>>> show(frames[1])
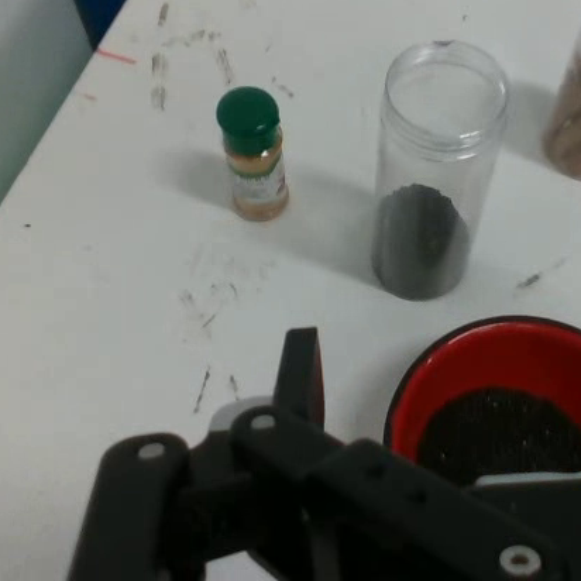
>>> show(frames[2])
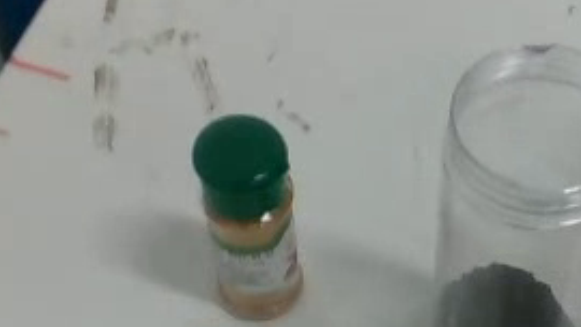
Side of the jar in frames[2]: right.
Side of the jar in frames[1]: right.
